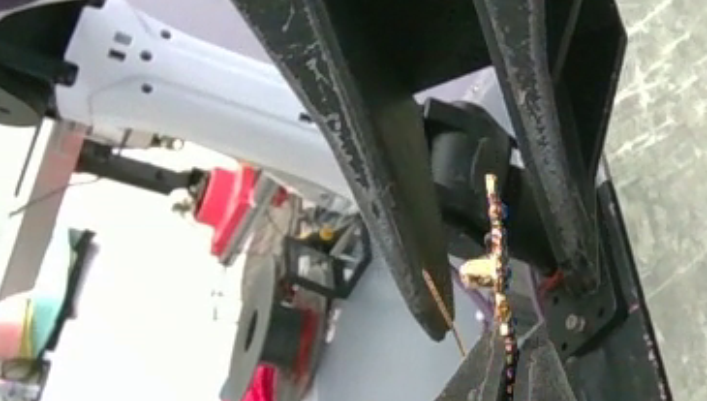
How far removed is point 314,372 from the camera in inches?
40.07

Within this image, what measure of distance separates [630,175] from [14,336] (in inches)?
126.51

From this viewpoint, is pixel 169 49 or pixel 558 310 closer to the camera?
pixel 169 49

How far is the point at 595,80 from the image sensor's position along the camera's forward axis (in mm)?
186

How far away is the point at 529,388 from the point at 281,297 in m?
0.962

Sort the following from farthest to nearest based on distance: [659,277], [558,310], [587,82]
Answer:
[558,310]
[659,277]
[587,82]

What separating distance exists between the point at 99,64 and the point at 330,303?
59.5cm

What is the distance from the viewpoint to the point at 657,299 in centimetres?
49.3

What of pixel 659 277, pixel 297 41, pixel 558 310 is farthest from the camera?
pixel 558 310

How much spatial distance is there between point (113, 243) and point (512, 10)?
10.799 ft

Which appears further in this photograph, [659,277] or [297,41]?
[659,277]

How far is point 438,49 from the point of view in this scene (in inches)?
7.57

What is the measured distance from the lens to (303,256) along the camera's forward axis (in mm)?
1130

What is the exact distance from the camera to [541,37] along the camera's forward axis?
0.150 metres

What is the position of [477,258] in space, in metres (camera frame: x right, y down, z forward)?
(0.083, 0.038, 0.555)

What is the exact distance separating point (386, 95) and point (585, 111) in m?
0.044

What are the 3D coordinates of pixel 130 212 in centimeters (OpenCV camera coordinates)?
(-79.4, 4.9, 337.5)

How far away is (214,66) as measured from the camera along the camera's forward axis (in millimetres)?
508

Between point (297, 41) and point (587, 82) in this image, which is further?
point (587, 82)

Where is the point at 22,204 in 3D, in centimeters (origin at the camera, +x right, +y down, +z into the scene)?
(-36.9, 0.7, 107.5)

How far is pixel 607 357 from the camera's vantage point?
520mm

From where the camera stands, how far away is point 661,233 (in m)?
0.512

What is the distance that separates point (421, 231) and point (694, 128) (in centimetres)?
41.3
